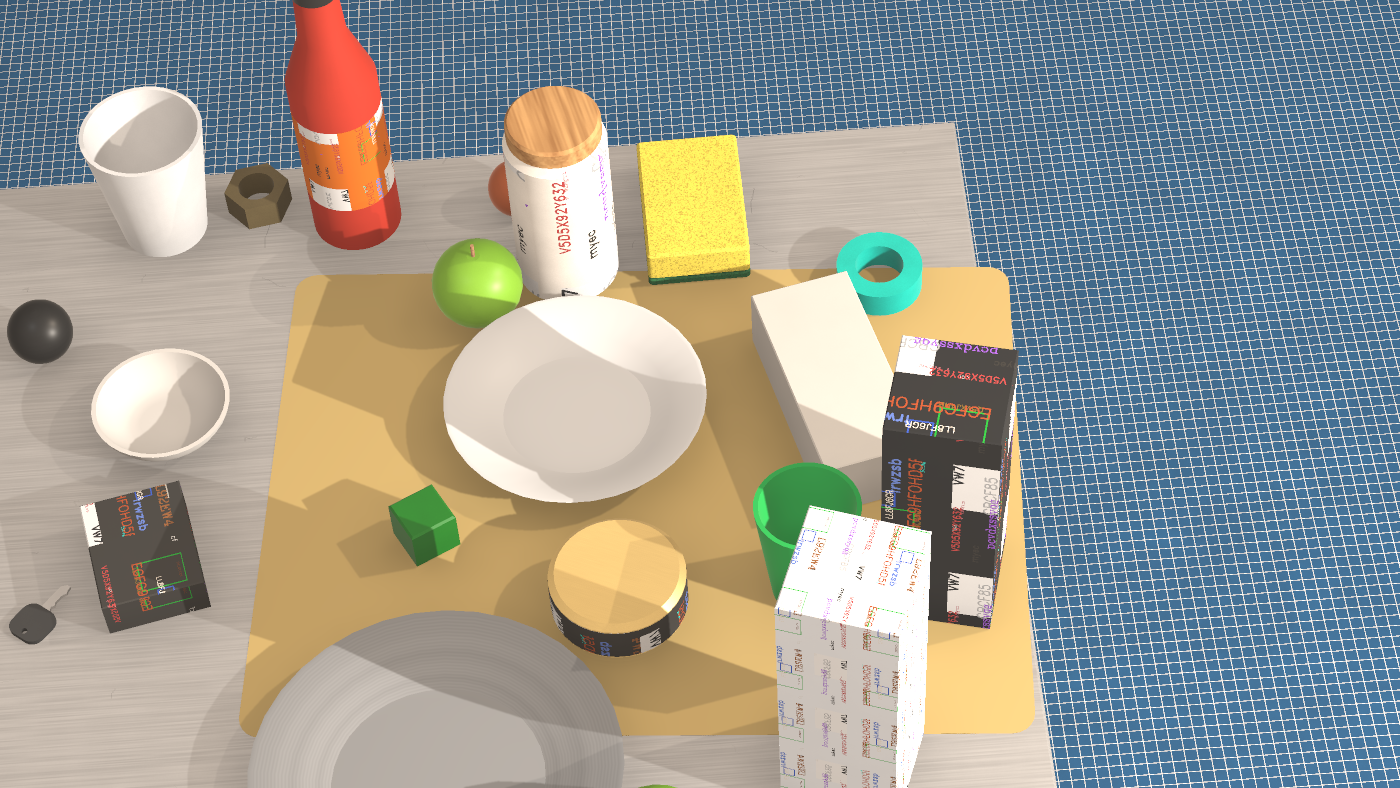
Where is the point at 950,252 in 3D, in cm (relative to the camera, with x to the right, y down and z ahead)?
(16.9, -9.5, 201.9)

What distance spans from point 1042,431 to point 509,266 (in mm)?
1138

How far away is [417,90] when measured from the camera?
10.900 ft

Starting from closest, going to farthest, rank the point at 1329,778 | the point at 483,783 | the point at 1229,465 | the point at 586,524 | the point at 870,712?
the point at 870,712, the point at 483,783, the point at 586,524, the point at 1329,778, the point at 1229,465

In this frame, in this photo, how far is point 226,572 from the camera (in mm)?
1879

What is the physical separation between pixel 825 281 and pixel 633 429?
158 millimetres

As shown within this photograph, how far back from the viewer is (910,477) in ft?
5.66

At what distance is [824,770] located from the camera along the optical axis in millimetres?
1714

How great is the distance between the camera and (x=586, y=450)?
1922mm

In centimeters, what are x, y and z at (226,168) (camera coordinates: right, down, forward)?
(-51.5, -24.5, 326.1)

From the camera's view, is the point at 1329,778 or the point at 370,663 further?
the point at 1329,778

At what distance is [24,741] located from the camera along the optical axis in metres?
1.81

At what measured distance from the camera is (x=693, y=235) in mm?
1997

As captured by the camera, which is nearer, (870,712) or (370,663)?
(870,712)

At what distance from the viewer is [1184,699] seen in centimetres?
279.5

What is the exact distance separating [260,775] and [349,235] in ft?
1.39

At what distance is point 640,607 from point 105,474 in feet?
1.23
